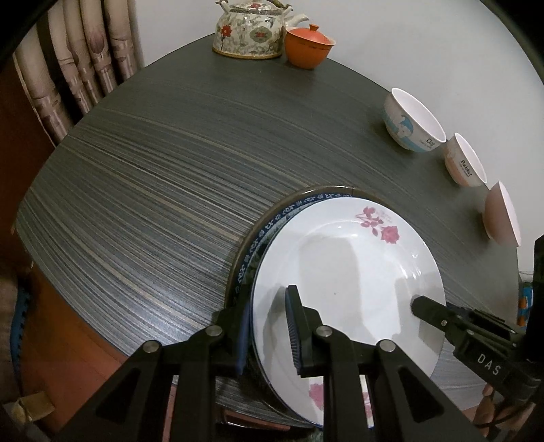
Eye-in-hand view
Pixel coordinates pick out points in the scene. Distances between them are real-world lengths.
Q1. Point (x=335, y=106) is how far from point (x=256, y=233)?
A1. About 257 mm.

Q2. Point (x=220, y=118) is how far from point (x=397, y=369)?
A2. About 267 mm.

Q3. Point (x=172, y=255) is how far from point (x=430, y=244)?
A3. About 301 mm.

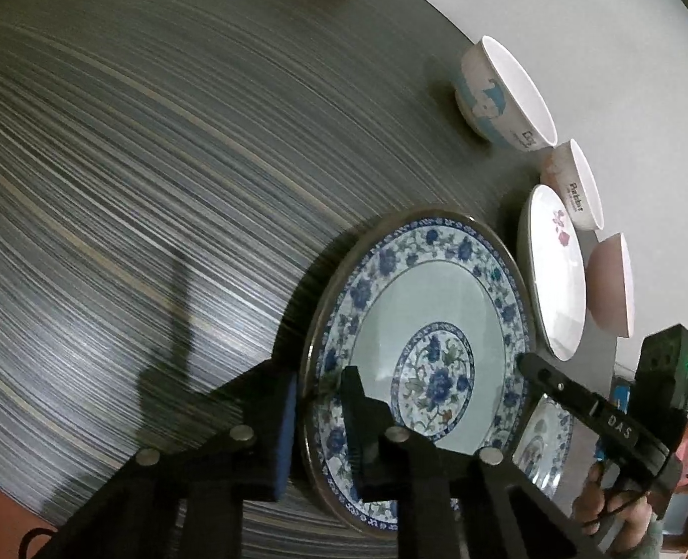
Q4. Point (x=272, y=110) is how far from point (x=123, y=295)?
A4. About 125 mm.

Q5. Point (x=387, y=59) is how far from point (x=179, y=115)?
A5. About 181 mm.

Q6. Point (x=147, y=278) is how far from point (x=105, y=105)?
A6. About 98 mm.

